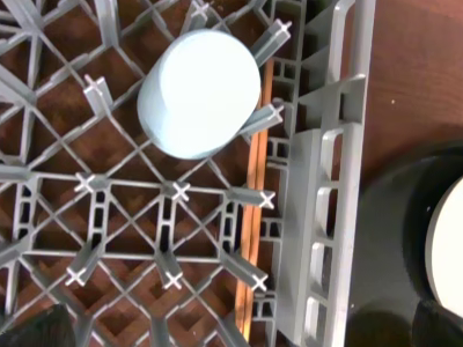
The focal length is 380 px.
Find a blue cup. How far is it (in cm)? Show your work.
Pixel: (199, 91)
Edge pixels: (156, 62), (242, 127)
Apparent size = √((242 − 156)² + (127 − 62)²) = 108 px
Actual size ≈ 5.9 cm
Distance from the camera = focal length × actual size / apparent size = 380 × 5.9 / 108 = 20.8 cm
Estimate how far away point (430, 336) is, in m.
0.087
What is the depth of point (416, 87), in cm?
37.4
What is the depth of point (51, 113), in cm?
27.6
